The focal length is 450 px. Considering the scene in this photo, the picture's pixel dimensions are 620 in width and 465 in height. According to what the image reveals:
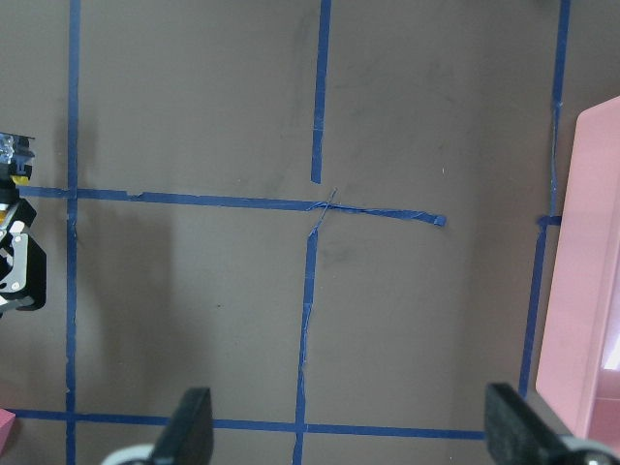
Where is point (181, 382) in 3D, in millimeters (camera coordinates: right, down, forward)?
(-136, 155, 471)

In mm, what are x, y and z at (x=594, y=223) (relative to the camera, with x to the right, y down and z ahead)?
(253, -10, 401)

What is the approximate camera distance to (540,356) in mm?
475

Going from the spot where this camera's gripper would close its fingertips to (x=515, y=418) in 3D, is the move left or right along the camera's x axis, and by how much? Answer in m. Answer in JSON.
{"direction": "right", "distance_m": 0.044}

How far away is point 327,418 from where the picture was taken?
1.567ft

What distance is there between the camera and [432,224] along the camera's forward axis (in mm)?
459

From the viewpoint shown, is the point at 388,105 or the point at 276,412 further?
the point at 276,412

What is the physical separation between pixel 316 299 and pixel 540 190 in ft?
0.834

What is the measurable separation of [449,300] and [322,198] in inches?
6.71

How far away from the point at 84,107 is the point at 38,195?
0.100m

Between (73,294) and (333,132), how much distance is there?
31.2 centimetres

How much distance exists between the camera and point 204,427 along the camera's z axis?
0.449 ft

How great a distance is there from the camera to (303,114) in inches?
17.53

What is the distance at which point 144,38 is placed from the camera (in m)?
0.435

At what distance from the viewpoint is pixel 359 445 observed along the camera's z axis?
0.481m

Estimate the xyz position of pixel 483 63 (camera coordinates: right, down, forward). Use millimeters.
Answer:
(170, -169, 443)

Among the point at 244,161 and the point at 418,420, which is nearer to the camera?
the point at 244,161

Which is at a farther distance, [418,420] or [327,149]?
[418,420]

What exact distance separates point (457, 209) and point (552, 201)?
9.8 centimetres

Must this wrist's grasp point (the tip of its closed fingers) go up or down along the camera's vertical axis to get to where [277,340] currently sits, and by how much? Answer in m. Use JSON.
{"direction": "down", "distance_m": 0.053}

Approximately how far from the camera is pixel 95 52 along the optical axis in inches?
17.15

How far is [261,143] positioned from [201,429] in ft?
1.142

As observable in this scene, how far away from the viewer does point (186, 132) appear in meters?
0.445

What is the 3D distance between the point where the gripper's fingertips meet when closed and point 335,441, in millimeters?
360

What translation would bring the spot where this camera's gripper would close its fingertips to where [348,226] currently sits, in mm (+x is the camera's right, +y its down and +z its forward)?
(25, -66, 297)
